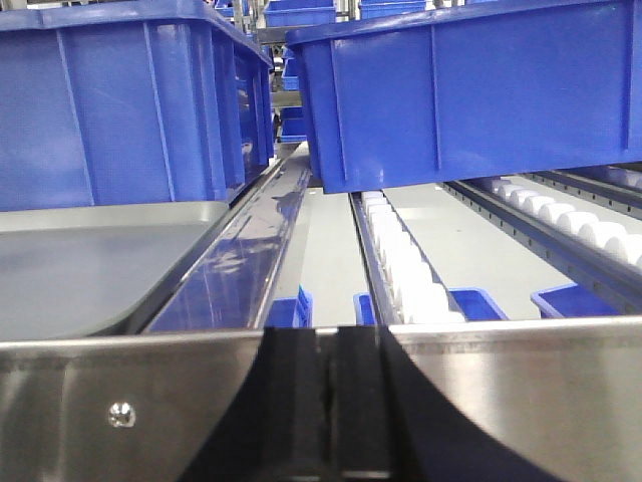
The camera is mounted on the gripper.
Is pixel (45, 370) nearer the camera than pixel (311, 77), or is it the reverse? Answer: pixel (45, 370)
Work out how far pixel (311, 77) is from pixel (548, 362). Report lengths in cm. Just the number. Answer: 41.9
distance camera pixel (627, 379)
Report lengths in cm. Just the number. Answer: 15.1
Guess how far pixel (548, 362) is from the lens. Report lengths in cm. Just the number. Answer: 15.2
